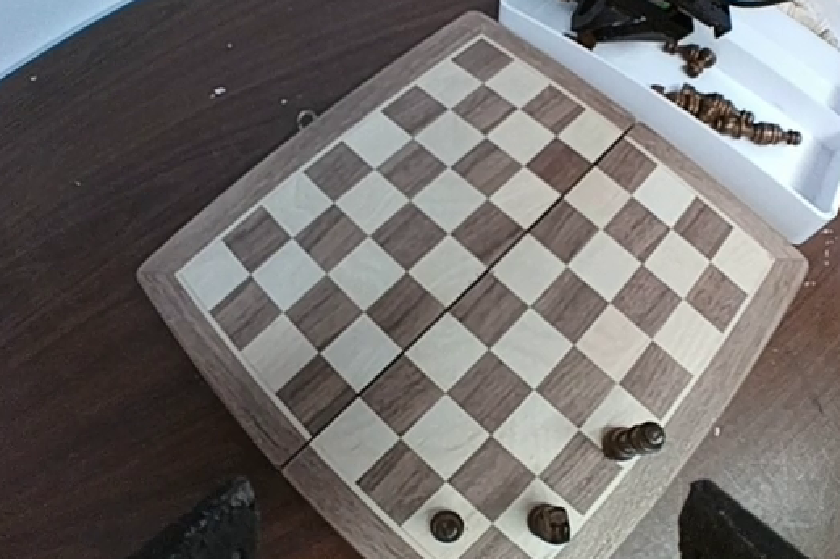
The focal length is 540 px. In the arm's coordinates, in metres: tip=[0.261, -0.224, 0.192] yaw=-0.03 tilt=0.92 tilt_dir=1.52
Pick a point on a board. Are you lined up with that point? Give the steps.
Board: pixel (477, 273)
Where the gripper would land if lowered straight down: (461, 508)
Error right in the picture ~ 0.006 m
Error up in the picture ~ 0.117 m
Picture right, in the arm's axes = (cos(yaw), sin(yaw)) = (cos(-0.03), sin(-0.03)) = (1.000, -0.030)
Picture up, in the arm's axes = (-sin(yaw), cos(yaw)) = (0.030, 1.000)
Move = error right * picture right + error up * picture up = 0.006 * (1.000, -0.030) + 0.117 * (0.030, 1.000) = (0.010, 0.117) m
New position = tip + move = (0.261, -0.224) + (0.010, 0.117) = (0.271, -0.107) m
Length of the move = sqrt(0.010**2 + 0.117**2) = 0.117 m
Lined up (within 0.02 m)? 0.117 >= 0.02, so no
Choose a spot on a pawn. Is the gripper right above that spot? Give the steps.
Pawn: pixel (638, 440)
Where the gripper would land if lowered straight down: (461, 508)
Error right in the picture ~ 0.072 m
Error up in the picture ~ 0.026 m
Picture right, in the arm's axes = (cos(yaw), sin(yaw)) = (cos(-0.03), sin(-0.03)) = (1.000, -0.030)
Picture up, in the arm's axes = (-sin(yaw), cos(yaw)) = (0.030, 1.000)
Move = error right * picture right + error up * picture up = 0.072 * (1.000, -0.030) + 0.026 * (0.030, 1.000) = (0.073, 0.024) m
New position = tip + move = (0.261, -0.224) + (0.073, 0.024) = (0.334, -0.200) m
Length of the move = sqrt(0.073**2 + 0.024**2) = 0.077 m
Lined up (within 0.02 m)? 0.077 >= 0.02, so no
